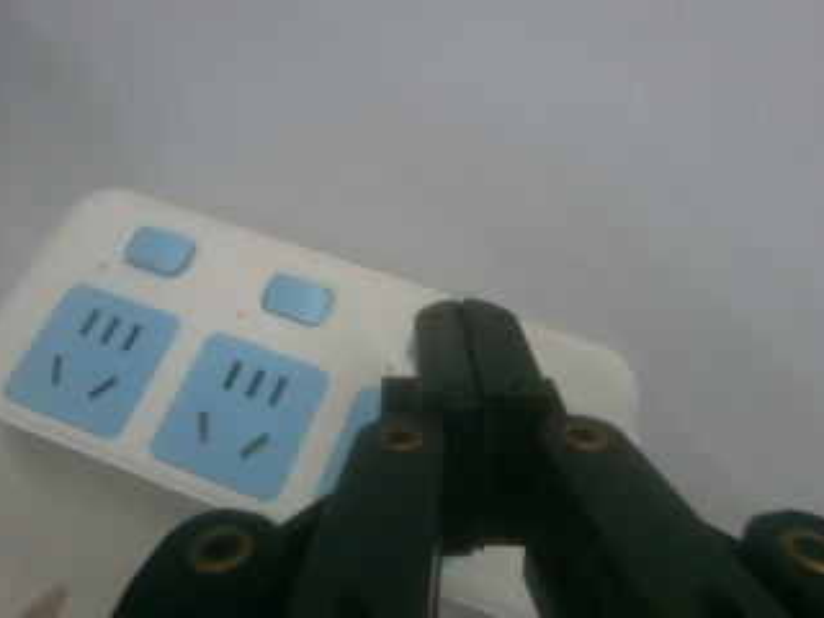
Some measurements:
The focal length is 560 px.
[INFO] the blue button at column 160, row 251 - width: 1.3 cm.
